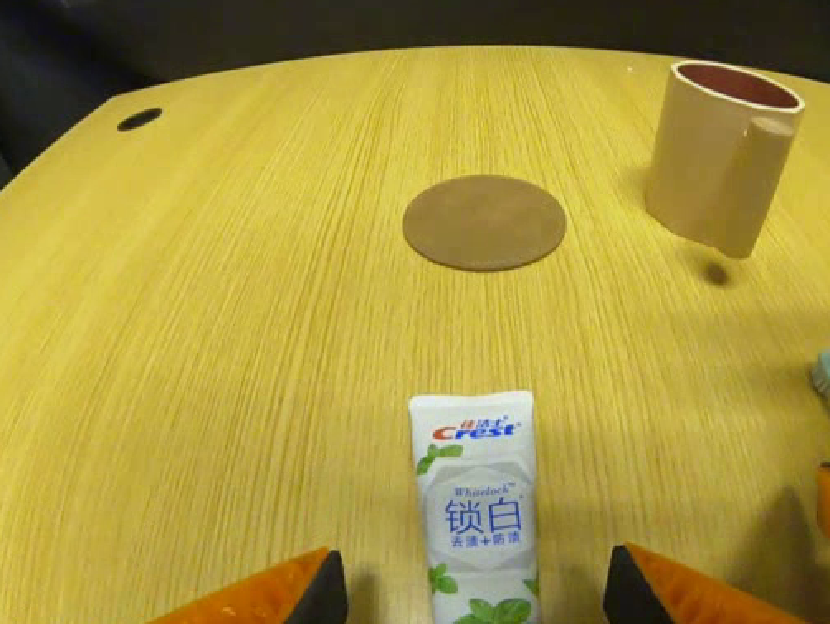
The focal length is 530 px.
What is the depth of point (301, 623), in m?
0.102
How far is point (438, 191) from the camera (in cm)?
28.9
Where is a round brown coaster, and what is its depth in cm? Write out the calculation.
Location: (483, 225)
Edge pixels: (404, 223), (566, 223)
Span in pixels = 566 - 404 = 162 px
Physical span ~ 8.6 cm
Distance = focal length * physical span / span in pixels = 530 * 8.6 / 162 = 28.1 cm
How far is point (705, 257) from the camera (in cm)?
25.4
